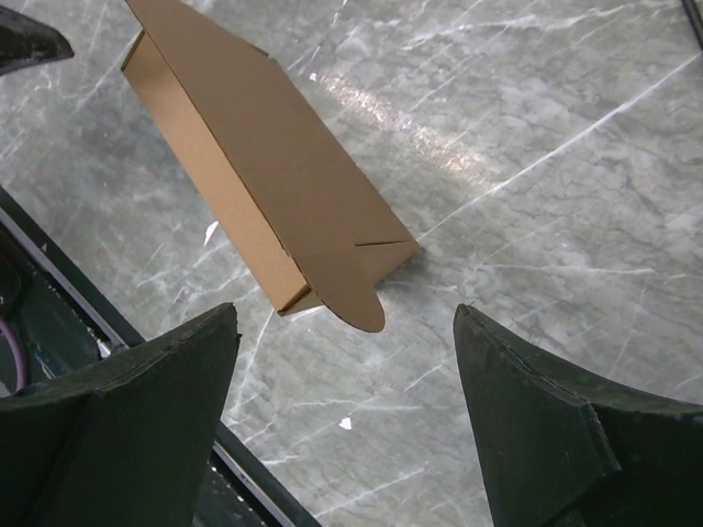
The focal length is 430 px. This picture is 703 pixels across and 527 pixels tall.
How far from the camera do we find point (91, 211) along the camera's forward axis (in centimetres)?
38.8

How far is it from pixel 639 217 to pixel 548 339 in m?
0.083

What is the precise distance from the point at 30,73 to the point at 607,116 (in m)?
0.508

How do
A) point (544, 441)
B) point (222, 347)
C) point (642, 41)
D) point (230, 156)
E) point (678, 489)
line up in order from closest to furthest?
1. point (678, 489)
2. point (544, 441)
3. point (222, 347)
4. point (230, 156)
5. point (642, 41)

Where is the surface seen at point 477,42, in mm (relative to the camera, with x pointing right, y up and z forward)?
(72, 135, 264)

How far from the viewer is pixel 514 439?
0.091 metres

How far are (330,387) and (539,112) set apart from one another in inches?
8.69

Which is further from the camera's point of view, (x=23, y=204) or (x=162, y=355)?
(x=23, y=204)

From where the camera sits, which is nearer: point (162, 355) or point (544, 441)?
point (544, 441)

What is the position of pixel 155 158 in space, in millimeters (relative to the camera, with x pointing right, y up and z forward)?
(-171, 86, 360)

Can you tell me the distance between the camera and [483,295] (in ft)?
0.863

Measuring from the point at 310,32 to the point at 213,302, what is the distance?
0.213 meters

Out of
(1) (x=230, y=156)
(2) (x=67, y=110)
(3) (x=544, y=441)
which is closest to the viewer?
(3) (x=544, y=441)

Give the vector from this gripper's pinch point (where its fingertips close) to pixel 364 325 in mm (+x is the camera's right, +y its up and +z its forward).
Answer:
(7, -7, 19)

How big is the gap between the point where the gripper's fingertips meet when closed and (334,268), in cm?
3.0

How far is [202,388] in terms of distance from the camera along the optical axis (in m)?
0.115

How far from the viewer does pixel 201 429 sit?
0.114 m

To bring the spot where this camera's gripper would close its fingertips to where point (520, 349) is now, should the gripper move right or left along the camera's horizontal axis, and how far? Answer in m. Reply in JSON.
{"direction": "right", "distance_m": 0.043}

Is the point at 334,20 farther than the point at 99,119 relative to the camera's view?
No

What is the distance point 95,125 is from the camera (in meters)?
0.387

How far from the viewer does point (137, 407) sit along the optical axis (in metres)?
0.083

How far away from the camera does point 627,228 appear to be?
0.771 feet

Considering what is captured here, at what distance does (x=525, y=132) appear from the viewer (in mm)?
254

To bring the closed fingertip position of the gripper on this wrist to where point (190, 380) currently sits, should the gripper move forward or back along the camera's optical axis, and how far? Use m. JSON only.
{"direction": "back", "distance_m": 0.042}

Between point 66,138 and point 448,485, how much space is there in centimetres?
43.9

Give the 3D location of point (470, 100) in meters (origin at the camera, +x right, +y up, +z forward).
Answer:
(0.069, 0.099, 0.266)

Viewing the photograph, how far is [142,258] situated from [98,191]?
0.081 metres
